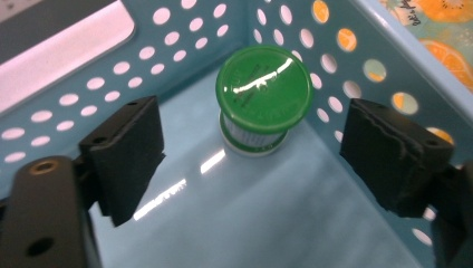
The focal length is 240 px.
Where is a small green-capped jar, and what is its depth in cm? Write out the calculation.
Pixel: (262, 97)
Opposite edges: (223, 64), (292, 126)
Span in pixels = sqrt((292 - 223)^2 + (126 - 64)^2) = 93 px
Real span ≈ 3.9 cm
Depth = focal length * real span / span in pixels = 240 * 3.9 / 93 = 10.1 cm
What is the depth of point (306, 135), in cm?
14.8
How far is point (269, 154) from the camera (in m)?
0.146
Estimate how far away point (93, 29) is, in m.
0.099
